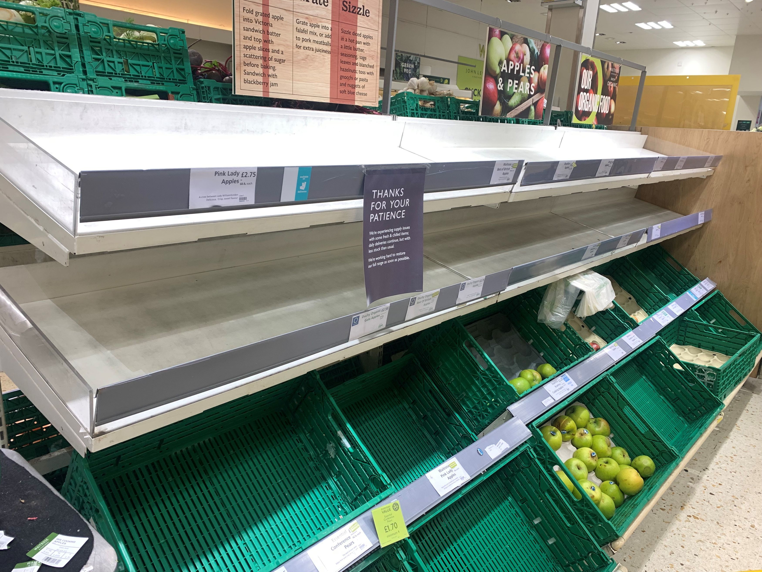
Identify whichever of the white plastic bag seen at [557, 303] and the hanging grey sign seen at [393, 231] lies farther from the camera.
the white plastic bag

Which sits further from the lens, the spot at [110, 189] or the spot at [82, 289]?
the spot at [82, 289]

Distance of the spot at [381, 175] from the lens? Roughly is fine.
about 134 centimeters

